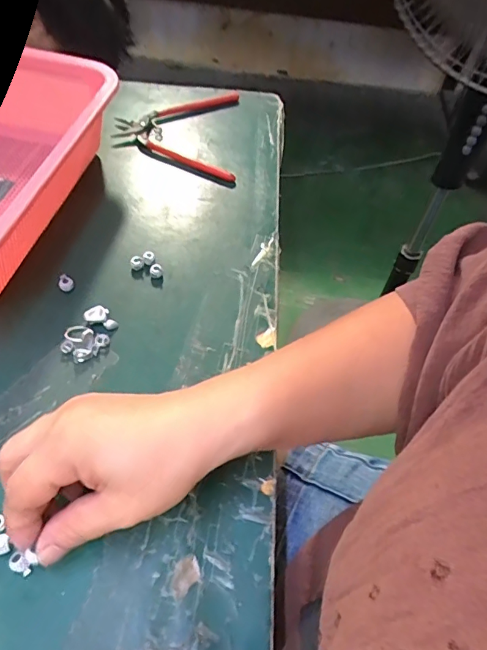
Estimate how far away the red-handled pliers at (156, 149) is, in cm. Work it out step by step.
Opposite edges: (115, 118), (235, 184)
True size across the view ≈ 14.5 cm
Size in pixels = √((235 − 115)² + (184 − 118)²) = 137 px
Focal length ≈ 480 px
Depth = focal length × true size ÷ size in pixels = 480 × 14.5 ÷ 137 = 50.8 cm
